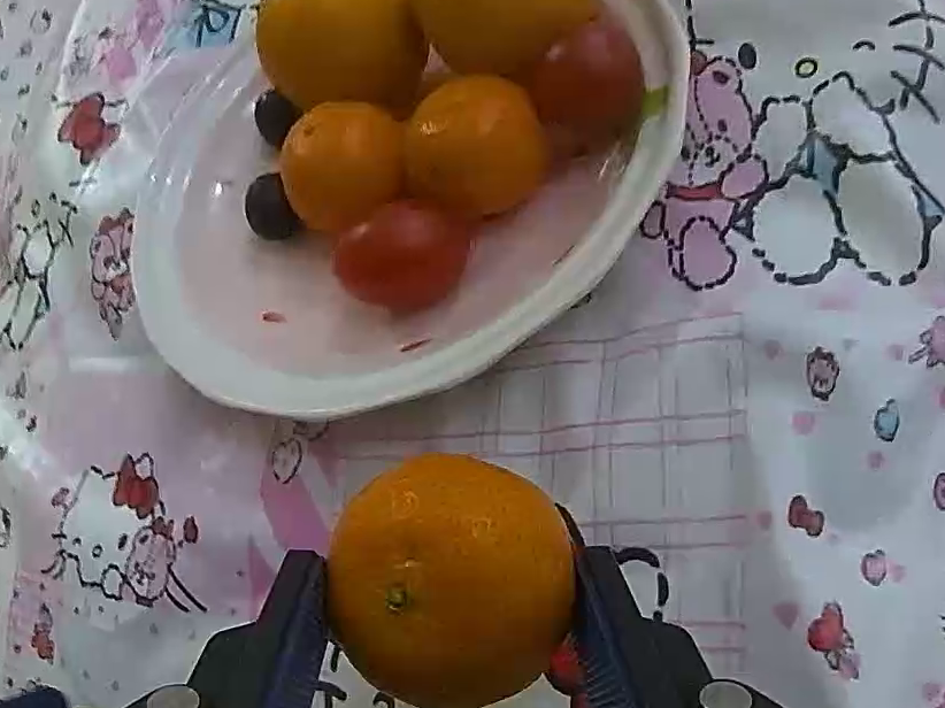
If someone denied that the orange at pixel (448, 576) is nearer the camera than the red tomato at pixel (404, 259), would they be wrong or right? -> wrong
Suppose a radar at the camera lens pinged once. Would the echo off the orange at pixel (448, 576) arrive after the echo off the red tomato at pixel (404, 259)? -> no
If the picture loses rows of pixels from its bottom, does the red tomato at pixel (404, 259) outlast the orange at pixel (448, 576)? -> yes
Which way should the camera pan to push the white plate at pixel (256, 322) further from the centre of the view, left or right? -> right
